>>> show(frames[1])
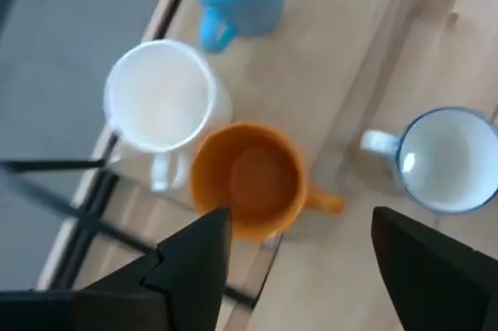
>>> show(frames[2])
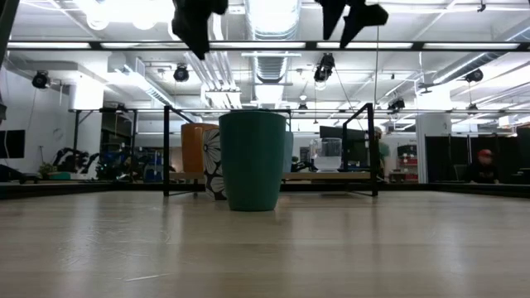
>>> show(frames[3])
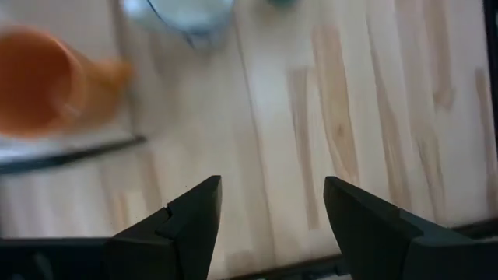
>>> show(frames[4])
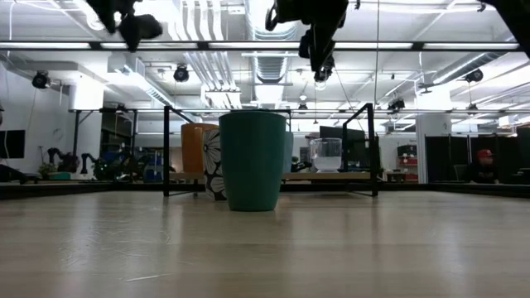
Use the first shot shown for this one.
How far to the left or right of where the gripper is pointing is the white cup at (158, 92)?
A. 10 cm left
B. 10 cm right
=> A
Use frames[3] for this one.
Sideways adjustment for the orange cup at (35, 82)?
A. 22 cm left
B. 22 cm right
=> A
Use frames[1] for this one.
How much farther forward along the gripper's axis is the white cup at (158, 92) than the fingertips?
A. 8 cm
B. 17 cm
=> B
